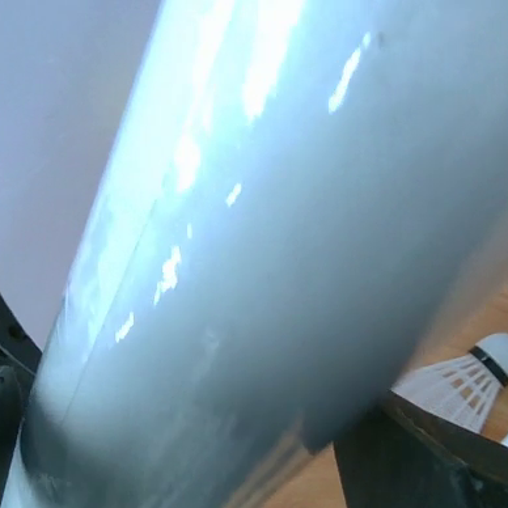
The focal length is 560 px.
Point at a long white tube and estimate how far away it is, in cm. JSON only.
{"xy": [364, 147], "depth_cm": 6.8}
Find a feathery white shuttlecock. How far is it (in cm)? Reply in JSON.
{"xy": [453, 386], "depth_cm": 29.7}
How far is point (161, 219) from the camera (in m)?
0.086
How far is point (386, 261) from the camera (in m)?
0.076
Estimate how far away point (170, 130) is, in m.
0.081
